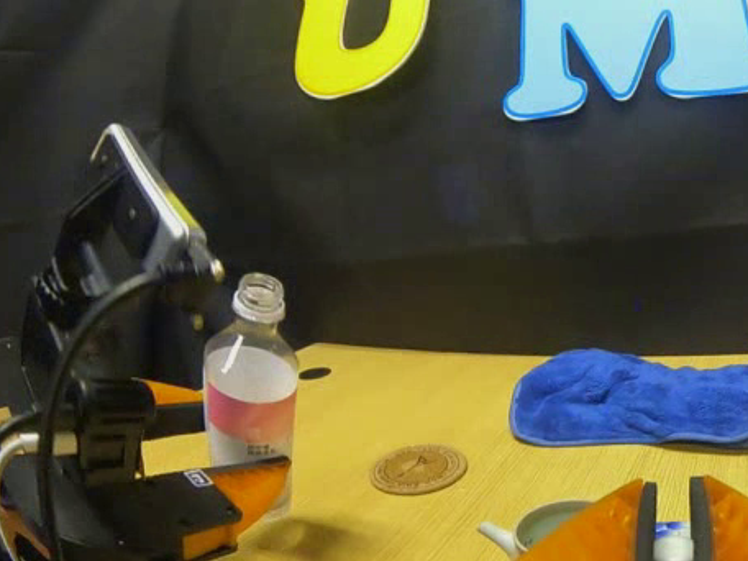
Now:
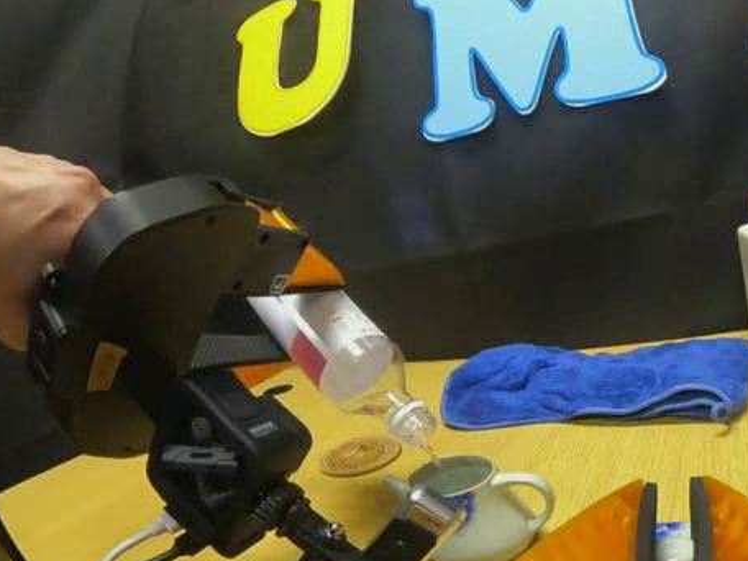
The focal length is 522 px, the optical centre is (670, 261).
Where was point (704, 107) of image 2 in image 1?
out of view
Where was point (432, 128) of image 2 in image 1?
[514, 106]
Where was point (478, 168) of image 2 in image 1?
[562, 153]
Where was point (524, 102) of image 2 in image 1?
[621, 87]
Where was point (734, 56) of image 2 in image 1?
out of view
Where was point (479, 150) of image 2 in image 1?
[565, 134]
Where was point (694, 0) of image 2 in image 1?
out of view
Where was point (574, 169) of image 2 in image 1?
[669, 165]
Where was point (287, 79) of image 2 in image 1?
[354, 40]
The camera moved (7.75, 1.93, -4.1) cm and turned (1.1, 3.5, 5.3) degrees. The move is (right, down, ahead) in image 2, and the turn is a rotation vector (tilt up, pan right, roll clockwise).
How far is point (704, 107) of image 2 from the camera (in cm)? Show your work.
Match in image 1: out of view, so can't triangulate
Depth ~ 65.1 cm
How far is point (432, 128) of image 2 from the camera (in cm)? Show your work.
Match in image 1: (514, 106)
Lens distortion: too large to triangulate
Depth ~ 67.1 cm
